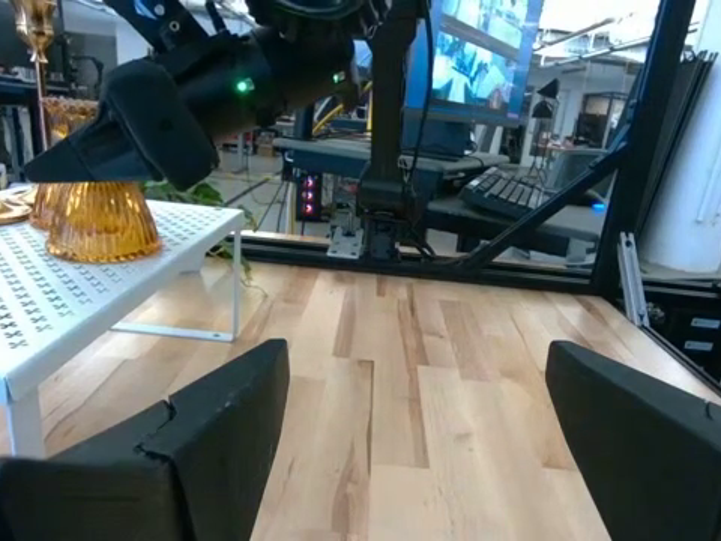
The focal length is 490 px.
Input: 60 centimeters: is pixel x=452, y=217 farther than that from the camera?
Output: Yes.
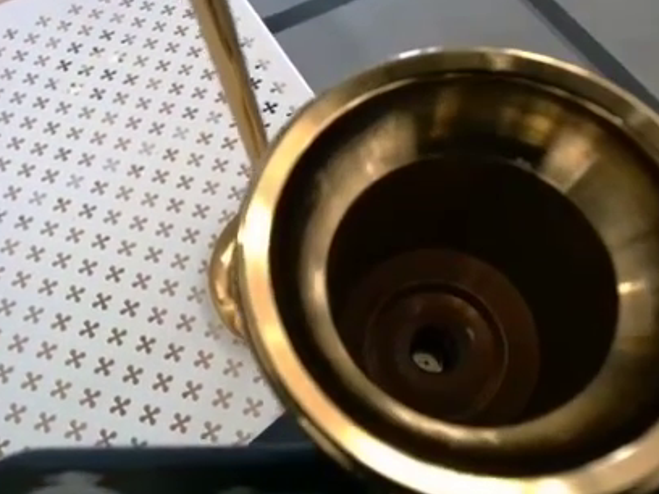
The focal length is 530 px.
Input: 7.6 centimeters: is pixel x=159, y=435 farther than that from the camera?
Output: Yes.
